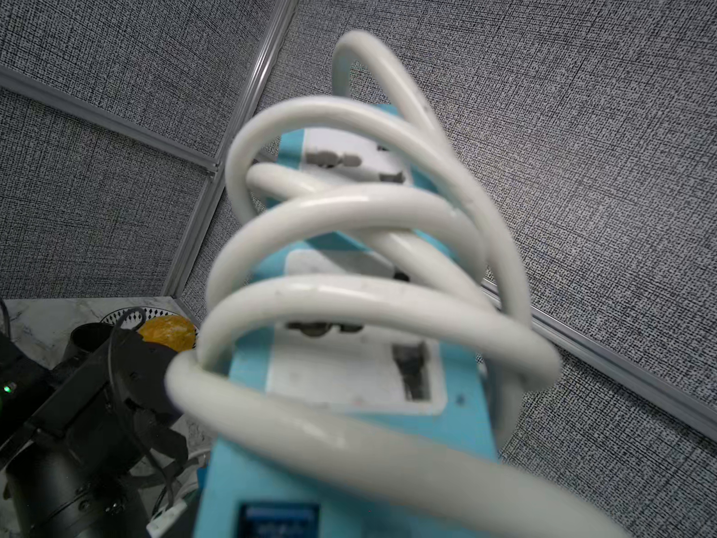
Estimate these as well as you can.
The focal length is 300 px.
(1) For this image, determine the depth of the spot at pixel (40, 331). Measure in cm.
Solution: 59.4 centimetres
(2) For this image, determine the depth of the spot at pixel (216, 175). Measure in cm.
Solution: 87.5 centimetres
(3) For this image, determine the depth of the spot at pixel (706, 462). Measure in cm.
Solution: 38.2 centimetres
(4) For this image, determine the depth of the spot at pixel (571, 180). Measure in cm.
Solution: 48.3 centimetres
